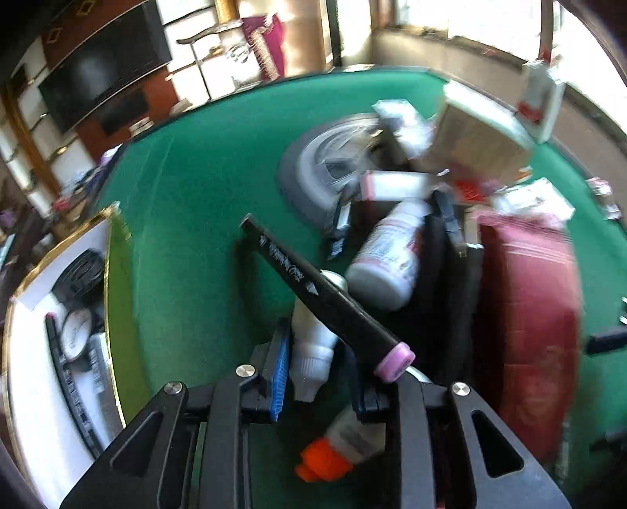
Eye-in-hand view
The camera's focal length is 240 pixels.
Is point (167, 116) or is point (325, 282) the farther one from the camera? Reply in plain English.
For point (167, 116) versus point (325, 282), the deeper object is point (167, 116).

Is point (148, 181) or is point (399, 292) the farther one from the camera? Reply in plain English.
For point (148, 181) versus point (399, 292), the deeper object is point (148, 181).

Is point (216, 389) or is point (355, 85) the farther one from the camera? Reply in plain English.
For point (216, 389) versus point (355, 85), the deeper object is point (355, 85).

Estimate the real-world distance between point (164, 262) and point (216, 389). No need to be exact. Reply in plain English.
The Euclidean distance from point (164, 262) to point (216, 389) measures 16 centimeters.

Point (164, 262): more than 36 centimeters from the lens or not? (Y/N)
N

Distance of point (325, 282) relative to point (399, 292)? No need to be exact. Reply in plain English.
The direct distance between point (399, 292) and point (325, 282) works out to 4 centimeters.

How far is point (355, 85) to point (167, 116)? No need to be exact. Reply in plain English.
Straight-line distance, point (355, 85) to point (167, 116): 193 centimeters.

